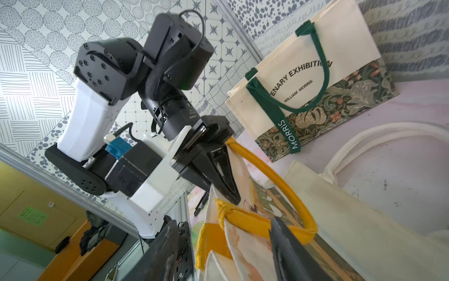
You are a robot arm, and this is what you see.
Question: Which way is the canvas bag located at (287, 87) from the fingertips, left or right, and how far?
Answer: Best guess: 17.3 cm right.

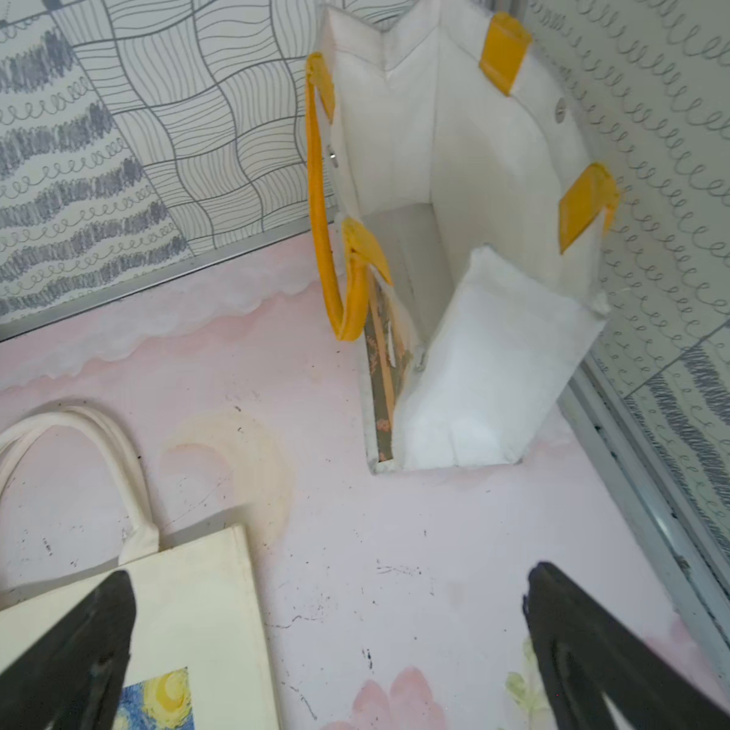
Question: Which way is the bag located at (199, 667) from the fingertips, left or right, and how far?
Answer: Best guess: 10.6 cm left.

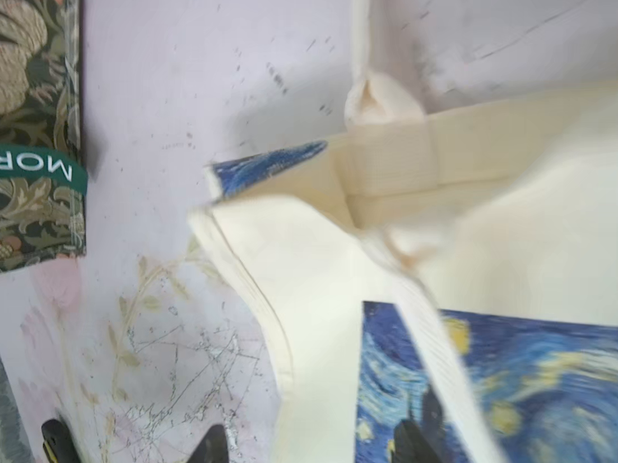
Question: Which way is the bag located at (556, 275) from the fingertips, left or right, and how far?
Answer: Best guess: 9.5 cm right.

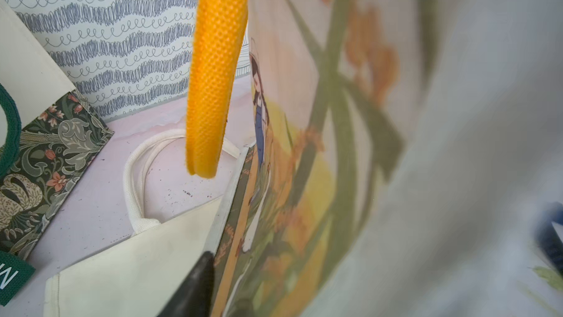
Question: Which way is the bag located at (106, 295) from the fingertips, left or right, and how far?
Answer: Best guess: 18.0 cm left.

